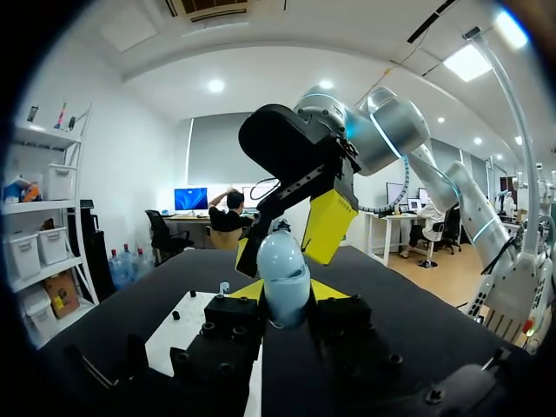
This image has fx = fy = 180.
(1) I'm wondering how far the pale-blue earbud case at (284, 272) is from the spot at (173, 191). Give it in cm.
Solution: 332.4cm
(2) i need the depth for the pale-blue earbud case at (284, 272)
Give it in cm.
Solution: 8.8cm
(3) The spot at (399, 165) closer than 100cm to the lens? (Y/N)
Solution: N
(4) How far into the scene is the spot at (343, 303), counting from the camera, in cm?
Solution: 7.8cm
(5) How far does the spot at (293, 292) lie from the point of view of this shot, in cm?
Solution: 8.7cm
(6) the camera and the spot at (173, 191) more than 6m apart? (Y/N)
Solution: N
